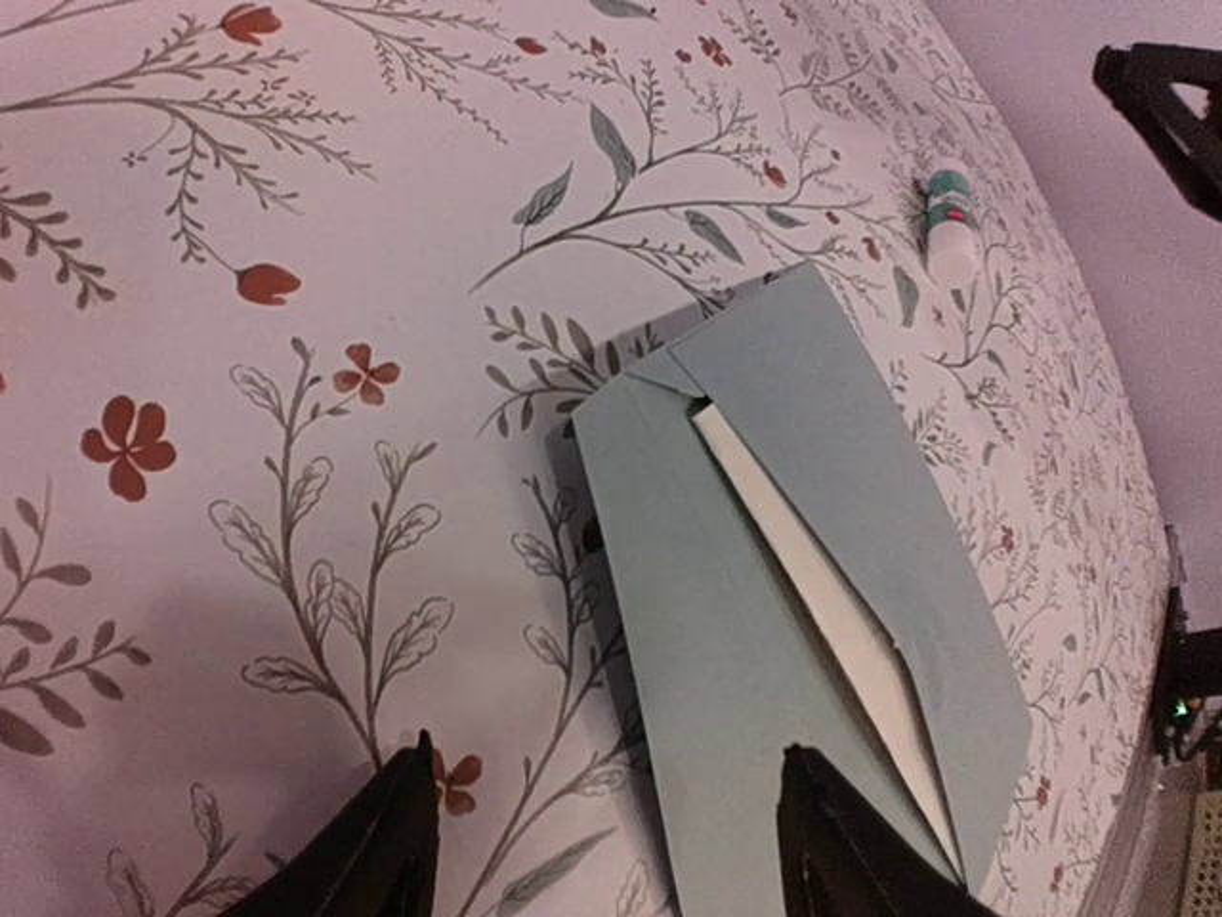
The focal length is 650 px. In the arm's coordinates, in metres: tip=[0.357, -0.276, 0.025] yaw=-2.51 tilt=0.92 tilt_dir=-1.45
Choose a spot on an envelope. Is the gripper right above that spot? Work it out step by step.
Envelope: at (804, 602)
Going straight down, the gripper lands at: (537, 760)
Offset right in the picture ≈ 0.067 m
Offset up in the picture ≈ 0.033 m
Picture right, in the arm's axes = (cos(yaw), sin(yaw)) = (cos(-2.51), sin(-2.51)) = (-0.807, -0.590)
Picture up, in the arm's axes = (-sin(yaw), cos(yaw)) = (0.590, -0.807)
Move = offset right × picture right + offset up × picture up = 0.067 × (-0.807, -0.590) + 0.033 × (0.590, -0.807) = (-0.035, -0.066) m
New position = tip + move = (0.357, -0.276) + (-0.035, -0.066) = (0.322, -0.342) m
Distance to move = √((-0.035)² + (-0.066)²) = 0.075 m
Lined up (within 0.02 m)? 0.075 ≥ 0.02, so no
